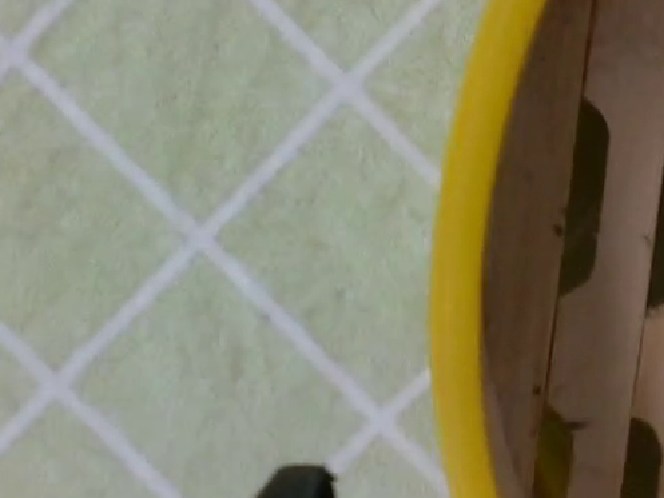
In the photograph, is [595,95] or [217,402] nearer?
[595,95]

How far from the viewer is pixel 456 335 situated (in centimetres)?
17.1

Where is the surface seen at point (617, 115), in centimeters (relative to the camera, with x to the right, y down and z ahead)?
(4.9, -2.3, 20.2)

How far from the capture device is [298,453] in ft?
0.79

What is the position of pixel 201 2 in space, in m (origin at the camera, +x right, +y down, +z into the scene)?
(-0.025, -0.047, 0.236)

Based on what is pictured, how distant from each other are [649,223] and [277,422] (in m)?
0.09

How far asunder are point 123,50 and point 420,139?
0.06m

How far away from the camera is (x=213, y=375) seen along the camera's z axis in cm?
24.4

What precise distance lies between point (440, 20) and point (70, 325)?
96 mm

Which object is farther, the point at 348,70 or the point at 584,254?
the point at 348,70

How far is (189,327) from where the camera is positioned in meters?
0.24

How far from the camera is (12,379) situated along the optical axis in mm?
255

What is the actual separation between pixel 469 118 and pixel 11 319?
12.5 centimetres

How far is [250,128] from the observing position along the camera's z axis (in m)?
0.24

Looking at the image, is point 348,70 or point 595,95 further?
point 348,70

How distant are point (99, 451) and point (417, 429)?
0.07 meters

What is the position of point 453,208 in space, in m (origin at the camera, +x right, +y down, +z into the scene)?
(0.017, -0.006, 0.168)

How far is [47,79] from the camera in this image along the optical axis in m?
0.24

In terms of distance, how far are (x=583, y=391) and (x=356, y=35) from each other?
7.9 centimetres

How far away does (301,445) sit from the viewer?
24.1 centimetres

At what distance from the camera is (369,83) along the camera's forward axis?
23.0 centimetres
